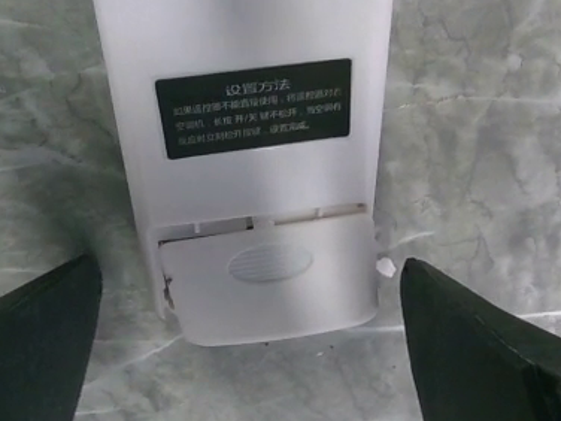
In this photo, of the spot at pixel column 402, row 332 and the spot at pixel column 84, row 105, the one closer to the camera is the spot at pixel column 84, row 105.
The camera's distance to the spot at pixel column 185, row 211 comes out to 12.3 centimeters.
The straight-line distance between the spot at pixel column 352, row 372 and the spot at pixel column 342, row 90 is 11.4 centimeters.
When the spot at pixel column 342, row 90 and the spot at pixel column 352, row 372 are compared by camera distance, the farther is the spot at pixel column 352, row 372.
